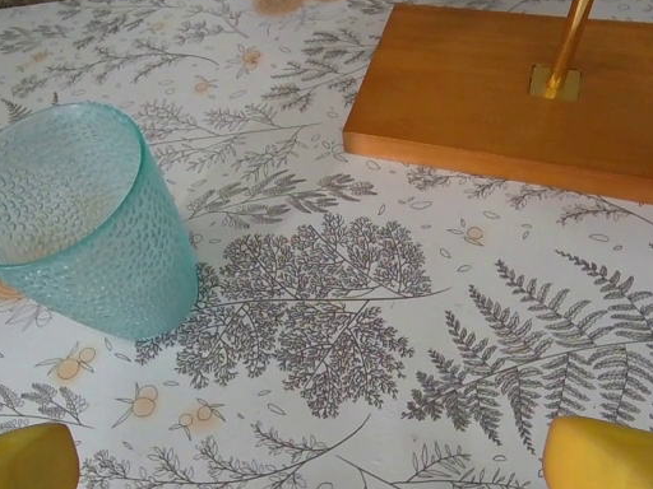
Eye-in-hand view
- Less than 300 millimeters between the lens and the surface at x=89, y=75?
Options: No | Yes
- No
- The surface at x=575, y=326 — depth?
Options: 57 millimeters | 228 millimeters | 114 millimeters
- 228 millimeters
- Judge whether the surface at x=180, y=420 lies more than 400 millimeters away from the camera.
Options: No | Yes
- No
